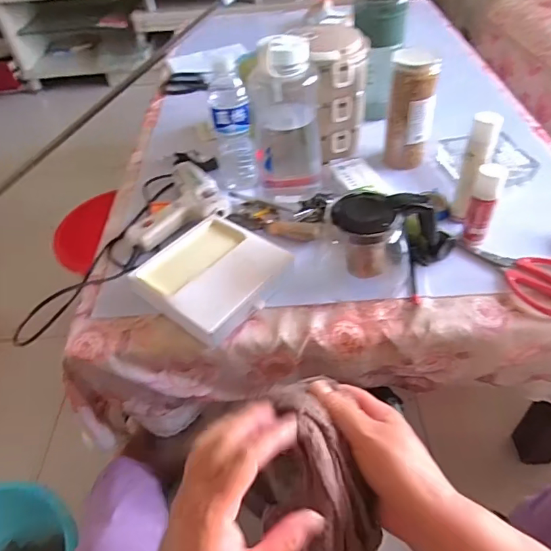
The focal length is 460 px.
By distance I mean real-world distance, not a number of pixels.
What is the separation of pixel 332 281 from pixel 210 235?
194 mm

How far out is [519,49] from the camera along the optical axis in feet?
4.442

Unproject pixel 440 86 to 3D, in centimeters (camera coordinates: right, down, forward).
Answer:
(36.4, -41.6, 100.9)

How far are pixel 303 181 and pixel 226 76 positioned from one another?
0.198 meters

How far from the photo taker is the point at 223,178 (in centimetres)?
81.3

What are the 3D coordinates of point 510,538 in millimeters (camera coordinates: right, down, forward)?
(144, 161, 280)

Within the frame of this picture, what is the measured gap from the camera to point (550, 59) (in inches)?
48.20

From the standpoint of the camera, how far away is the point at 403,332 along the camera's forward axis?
56.7cm

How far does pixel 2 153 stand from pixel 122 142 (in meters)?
0.893

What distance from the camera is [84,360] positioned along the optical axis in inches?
22.91

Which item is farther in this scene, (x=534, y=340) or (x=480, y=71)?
(x=480, y=71)

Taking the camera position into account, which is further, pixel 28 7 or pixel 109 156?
pixel 28 7

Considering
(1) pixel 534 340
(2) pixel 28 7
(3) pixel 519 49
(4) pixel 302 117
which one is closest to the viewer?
(1) pixel 534 340

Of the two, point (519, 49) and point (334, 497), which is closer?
point (334, 497)

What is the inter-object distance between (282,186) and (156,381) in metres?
0.364

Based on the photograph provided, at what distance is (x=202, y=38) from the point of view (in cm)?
199.0

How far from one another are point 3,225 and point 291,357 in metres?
1.285

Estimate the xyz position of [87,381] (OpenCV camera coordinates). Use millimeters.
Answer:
(-256, 144, 622)

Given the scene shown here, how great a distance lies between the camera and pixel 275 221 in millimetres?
716

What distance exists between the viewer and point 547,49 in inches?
50.12

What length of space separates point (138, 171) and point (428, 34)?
867 millimetres

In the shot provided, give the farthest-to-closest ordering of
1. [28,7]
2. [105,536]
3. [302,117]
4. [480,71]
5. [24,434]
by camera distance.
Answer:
1. [28,7]
2. [24,434]
3. [480,71]
4. [302,117]
5. [105,536]

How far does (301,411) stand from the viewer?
33.7 cm
